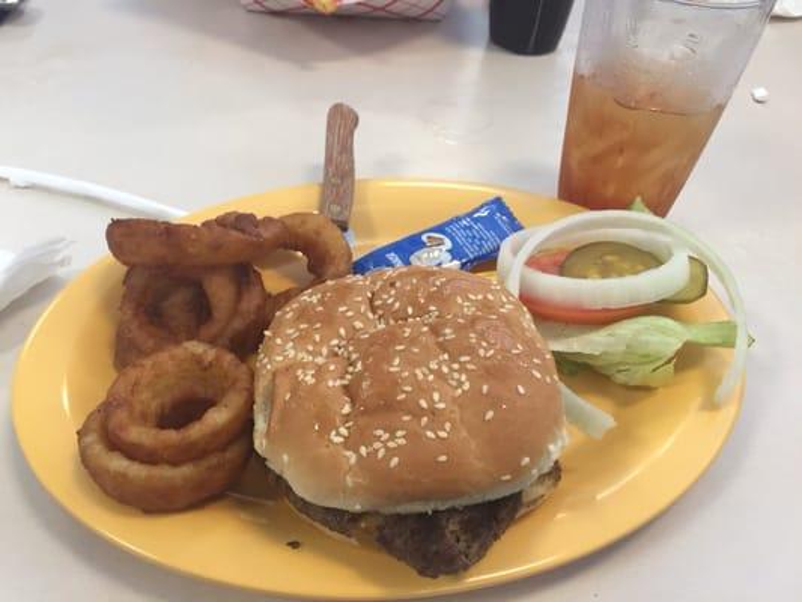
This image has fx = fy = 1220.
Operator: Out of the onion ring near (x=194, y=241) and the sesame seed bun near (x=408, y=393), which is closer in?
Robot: sesame seed bun
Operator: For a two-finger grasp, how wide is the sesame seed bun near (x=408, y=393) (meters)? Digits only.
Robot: 0.113
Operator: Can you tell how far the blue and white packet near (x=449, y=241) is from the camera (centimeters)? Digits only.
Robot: 58.1
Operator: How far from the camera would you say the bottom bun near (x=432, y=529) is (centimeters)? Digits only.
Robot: 43.5
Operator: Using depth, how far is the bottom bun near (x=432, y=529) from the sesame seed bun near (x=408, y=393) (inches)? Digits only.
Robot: 2.0
